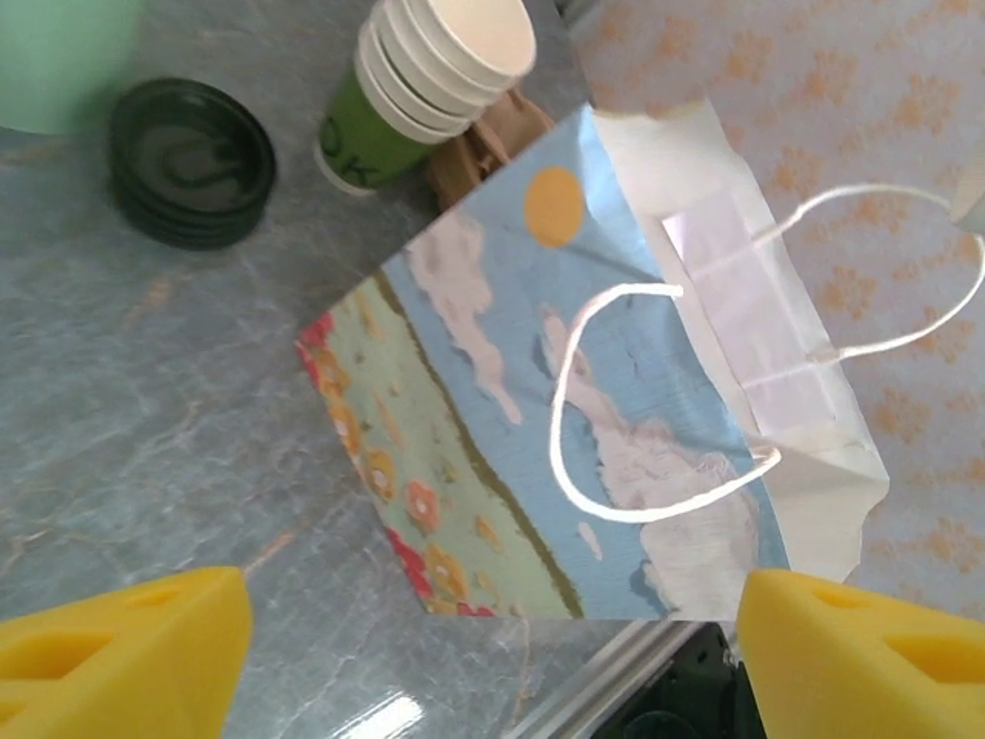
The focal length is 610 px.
To face the green cup near (66, 50) head-on, the arm should shift in its camera frame up.
The distance from the camera to the bag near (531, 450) is 288 mm.
For the fingertips to be even with the green cup near (66, 50), the arm must advance 271 mm.
To bring the tool in line with the bag, nudge it right.
The gap from the gripper tips to the thin white handle near (767, 458) is around 155 mm.
